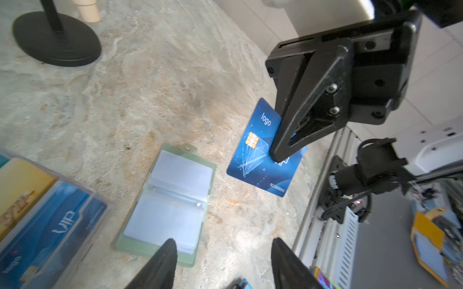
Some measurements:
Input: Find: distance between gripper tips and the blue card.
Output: 0.06 m
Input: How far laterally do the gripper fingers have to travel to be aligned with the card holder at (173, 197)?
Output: 0.07 m to the left
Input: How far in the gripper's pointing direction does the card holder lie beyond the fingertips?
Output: 0.13 m
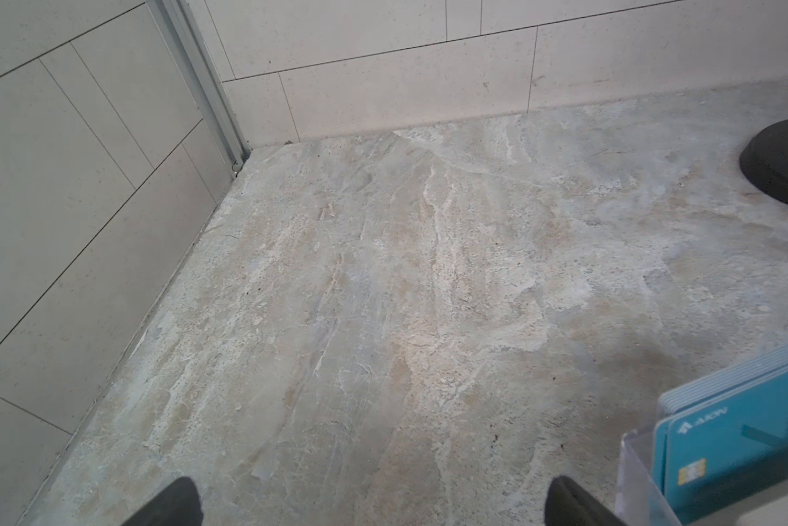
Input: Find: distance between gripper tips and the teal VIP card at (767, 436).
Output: 0.15 m
